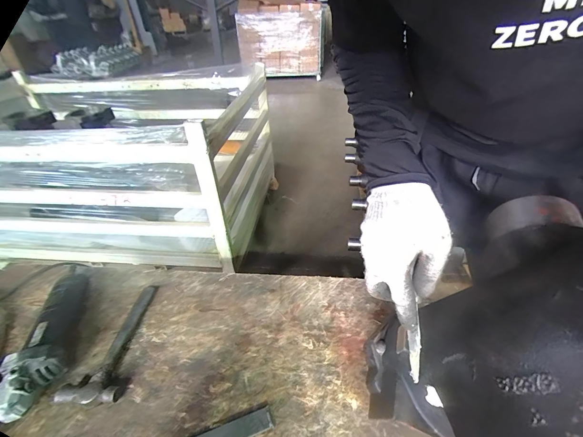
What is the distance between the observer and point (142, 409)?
17.41 inches

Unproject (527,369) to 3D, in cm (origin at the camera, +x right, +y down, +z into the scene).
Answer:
(19.2, 12.3, 22.7)

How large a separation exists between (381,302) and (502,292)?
1.012 ft

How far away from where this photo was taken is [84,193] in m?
1.042

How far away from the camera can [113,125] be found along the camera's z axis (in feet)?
5.239

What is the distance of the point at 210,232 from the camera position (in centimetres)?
101.1

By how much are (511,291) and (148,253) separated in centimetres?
116.7

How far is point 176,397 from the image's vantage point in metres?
0.451

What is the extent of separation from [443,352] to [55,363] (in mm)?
589

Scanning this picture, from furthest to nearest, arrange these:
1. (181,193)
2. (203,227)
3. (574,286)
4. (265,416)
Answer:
(203,227) → (181,193) → (265,416) → (574,286)

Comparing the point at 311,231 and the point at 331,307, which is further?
the point at 311,231

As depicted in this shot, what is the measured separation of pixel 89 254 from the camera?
4.055ft

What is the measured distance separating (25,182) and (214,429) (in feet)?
4.186

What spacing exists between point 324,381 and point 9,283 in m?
0.777

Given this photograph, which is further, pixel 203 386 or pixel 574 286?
pixel 203 386

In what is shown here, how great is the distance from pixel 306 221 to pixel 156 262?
30.94 inches

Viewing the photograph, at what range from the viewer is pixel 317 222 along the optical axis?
5.085ft

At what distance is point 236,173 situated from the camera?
106.5cm

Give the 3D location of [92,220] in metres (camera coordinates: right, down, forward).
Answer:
(-0.795, 0.009, 1.111)

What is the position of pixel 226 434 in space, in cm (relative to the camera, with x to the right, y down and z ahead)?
(-9.4, 31.3, 40.3)

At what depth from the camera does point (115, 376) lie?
481 millimetres

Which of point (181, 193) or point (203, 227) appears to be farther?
point (203, 227)

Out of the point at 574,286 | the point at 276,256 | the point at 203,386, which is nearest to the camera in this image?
the point at 574,286
